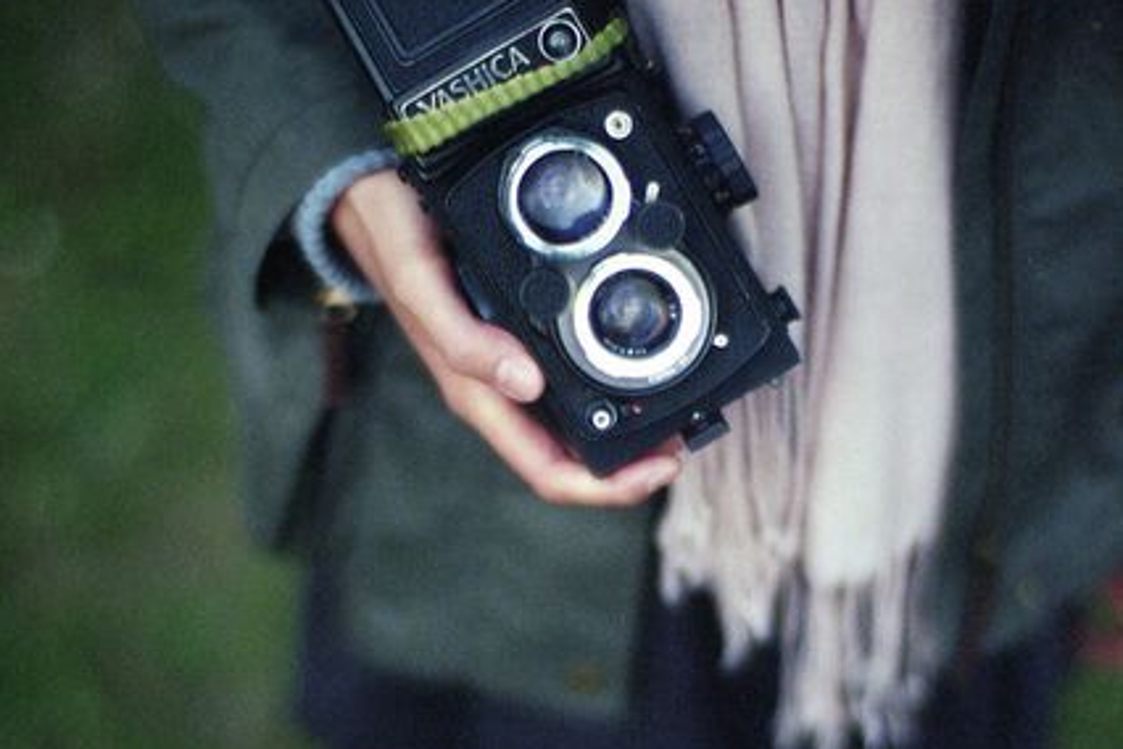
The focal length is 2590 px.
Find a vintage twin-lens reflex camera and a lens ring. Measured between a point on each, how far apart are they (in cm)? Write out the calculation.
Vintage twin-lens reflex camera: pixel (549, 156), depth ≈ 80.1 cm
Lens ring: pixel (660, 357), depth ≈ 80.4 cm
Gap in the image plane ≈ 7.1 cm
Depth gap = 80.4 − 80.1 = 0.3 cm
Distance = √(gap in the image plane² + depth gap²) = √(7.1² + 0.3²) = 7.1 cm
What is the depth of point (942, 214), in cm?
84.5
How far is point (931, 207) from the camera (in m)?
0.842
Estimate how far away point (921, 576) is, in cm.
91.4
